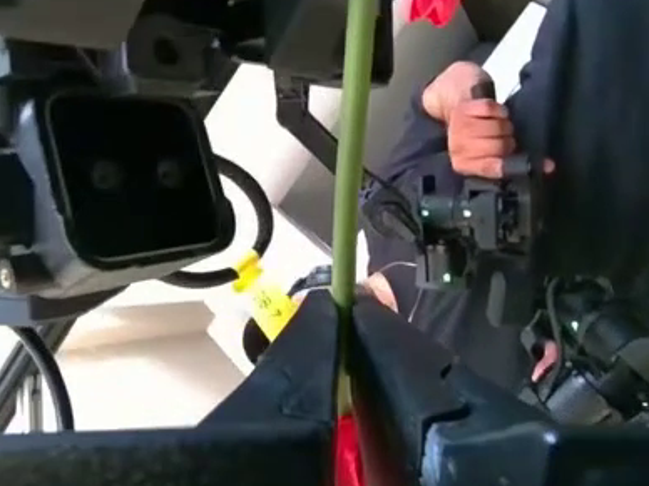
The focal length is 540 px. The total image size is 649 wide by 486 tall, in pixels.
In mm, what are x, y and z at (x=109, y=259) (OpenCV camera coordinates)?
(-53, 4, 131)

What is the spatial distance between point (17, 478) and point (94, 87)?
0.120 m

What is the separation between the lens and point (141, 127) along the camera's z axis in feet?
0.457

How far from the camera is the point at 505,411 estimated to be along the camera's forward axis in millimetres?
63

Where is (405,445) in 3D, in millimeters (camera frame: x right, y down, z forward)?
(10, 25, 70)

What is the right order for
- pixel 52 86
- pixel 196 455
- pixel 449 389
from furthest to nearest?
pixel 52 86 → pixel 449 389 → pixel 196 455

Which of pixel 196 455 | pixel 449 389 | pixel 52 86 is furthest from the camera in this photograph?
pixel 52 86

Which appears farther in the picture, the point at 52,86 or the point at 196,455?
the point at 52,86

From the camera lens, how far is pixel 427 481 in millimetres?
62

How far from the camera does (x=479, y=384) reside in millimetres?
70

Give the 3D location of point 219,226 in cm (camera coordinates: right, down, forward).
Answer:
(-2.9, -0.5, 15.0)

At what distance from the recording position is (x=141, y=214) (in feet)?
0.451

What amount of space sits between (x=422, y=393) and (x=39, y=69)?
0.393ft

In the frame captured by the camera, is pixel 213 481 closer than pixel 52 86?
Yes

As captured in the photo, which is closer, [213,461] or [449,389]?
[213,461]

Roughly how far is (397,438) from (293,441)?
0.041 m

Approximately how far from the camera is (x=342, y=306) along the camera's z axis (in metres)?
0.097

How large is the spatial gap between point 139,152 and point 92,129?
0.013 metres

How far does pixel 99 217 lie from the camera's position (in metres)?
0.131

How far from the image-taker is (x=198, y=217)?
0.147 meters

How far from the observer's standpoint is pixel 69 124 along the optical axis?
13.0 centimetres

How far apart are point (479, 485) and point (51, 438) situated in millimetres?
37

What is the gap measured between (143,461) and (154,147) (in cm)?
11.8
